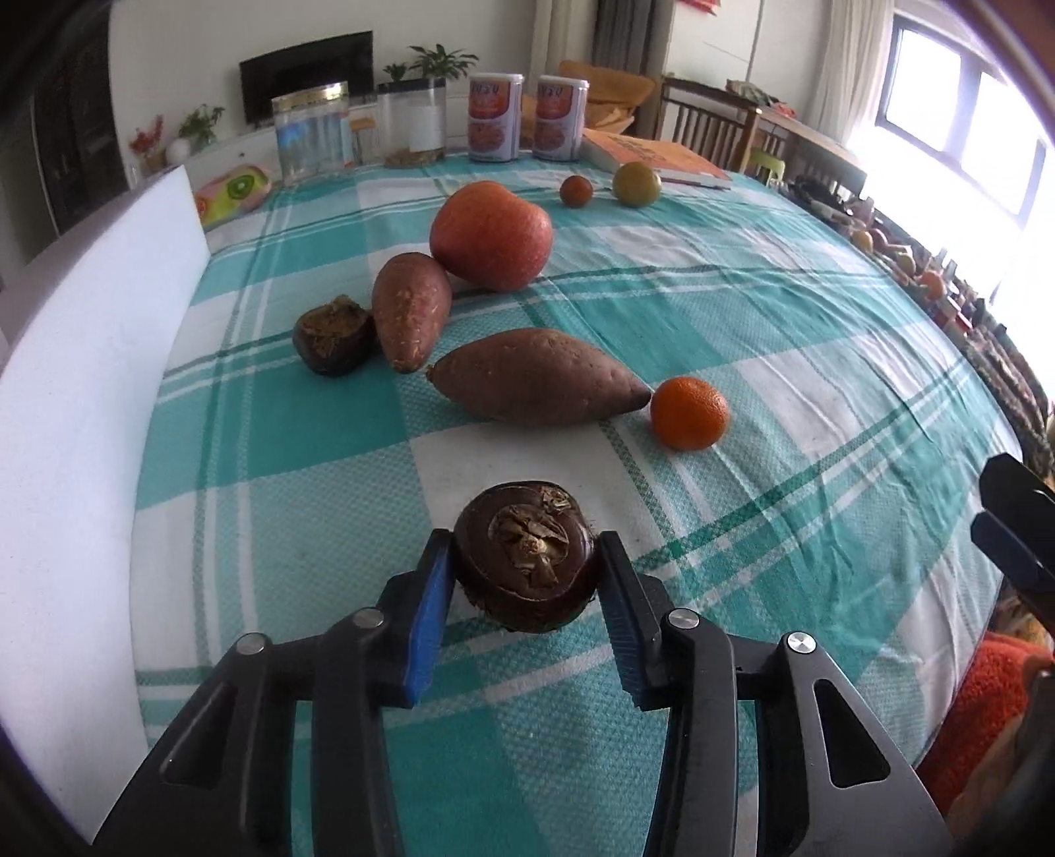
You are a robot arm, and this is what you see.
> If motion from the dark round fruit at 525,566's position to the small orange at 690,412's position continued one more equal step, would it end up to the right or left of the small orange at 690,412?
right
> If a person described the dark round fruit at 525,566 as being to the left of the small orange at 690,412 here, did they get it right?
yes
> In a NumPy image array indexed as img[row, col] with row 0 at the top, is the row index of the dark round fruit at 525,566 larger than that of the small orange at 690,412?
yes
